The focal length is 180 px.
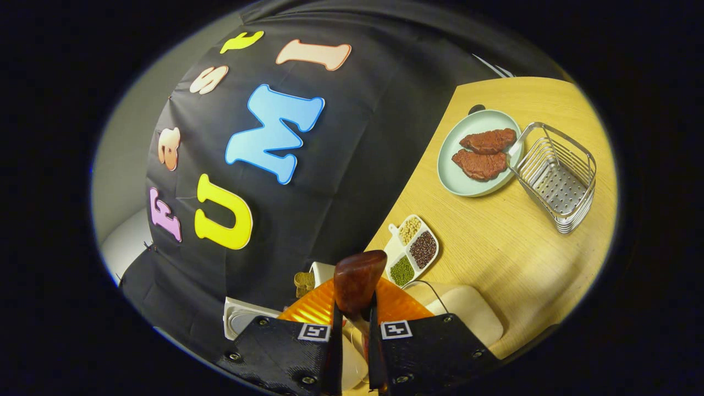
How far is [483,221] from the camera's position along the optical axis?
0.727ft

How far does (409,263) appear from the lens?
1.107 ft

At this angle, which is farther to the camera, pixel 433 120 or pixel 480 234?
pixel 433 120

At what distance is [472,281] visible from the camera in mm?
191

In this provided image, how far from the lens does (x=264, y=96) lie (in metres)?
0.452

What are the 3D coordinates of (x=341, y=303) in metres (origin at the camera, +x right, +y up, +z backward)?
(-0.007, -0.069, -0.089)

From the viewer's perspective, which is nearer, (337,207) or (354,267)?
(354,267)

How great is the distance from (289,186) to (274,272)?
44.0 cm

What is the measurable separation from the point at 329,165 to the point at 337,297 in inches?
19.60

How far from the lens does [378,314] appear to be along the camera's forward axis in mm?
80

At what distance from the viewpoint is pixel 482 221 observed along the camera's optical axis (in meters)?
0.224

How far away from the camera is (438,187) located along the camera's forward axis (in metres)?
0.362

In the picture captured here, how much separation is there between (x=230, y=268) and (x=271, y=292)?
243mm

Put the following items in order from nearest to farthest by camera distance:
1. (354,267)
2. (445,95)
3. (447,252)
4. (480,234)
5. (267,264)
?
(354,267), (480,234), (447,252), (445,95), (267,264)

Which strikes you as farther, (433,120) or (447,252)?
(433,120)

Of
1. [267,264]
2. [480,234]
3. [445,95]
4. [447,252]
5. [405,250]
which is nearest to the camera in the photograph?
[480,234]

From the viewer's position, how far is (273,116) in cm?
47.9

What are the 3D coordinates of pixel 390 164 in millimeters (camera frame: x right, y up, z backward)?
(121, 134, -548)

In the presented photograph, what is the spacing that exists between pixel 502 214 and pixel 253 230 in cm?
73.3

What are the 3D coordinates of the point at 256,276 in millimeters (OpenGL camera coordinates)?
(-447, -395, -663)

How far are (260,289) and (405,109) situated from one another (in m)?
1.049

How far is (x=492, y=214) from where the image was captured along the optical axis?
0.207m

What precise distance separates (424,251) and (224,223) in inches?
28.19
